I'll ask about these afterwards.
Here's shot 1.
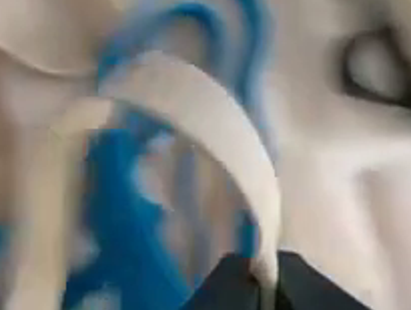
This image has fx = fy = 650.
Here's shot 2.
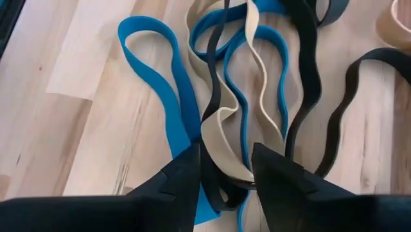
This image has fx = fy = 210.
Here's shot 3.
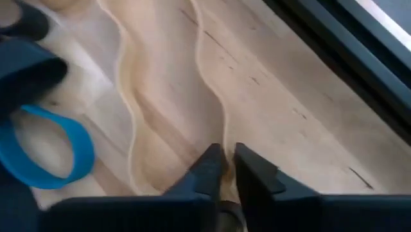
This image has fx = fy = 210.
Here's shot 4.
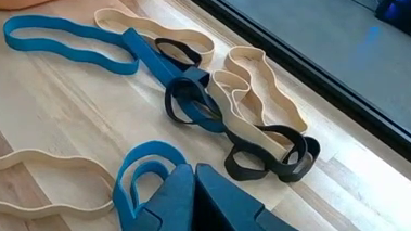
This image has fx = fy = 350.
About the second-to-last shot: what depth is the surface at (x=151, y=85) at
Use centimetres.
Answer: 11.9 cm
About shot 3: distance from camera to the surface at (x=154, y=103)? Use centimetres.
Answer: 11.8 cm
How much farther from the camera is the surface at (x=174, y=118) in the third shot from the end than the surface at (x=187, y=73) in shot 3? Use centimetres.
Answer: 3.3 cm
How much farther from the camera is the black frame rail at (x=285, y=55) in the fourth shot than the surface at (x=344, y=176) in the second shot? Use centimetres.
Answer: 31.2 cm
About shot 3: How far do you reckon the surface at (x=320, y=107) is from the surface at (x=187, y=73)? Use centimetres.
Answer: 7.6 cm
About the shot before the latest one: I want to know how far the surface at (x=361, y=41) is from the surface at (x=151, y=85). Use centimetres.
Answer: 10.9 cm
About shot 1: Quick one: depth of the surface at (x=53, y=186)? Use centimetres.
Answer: 17.2 cm
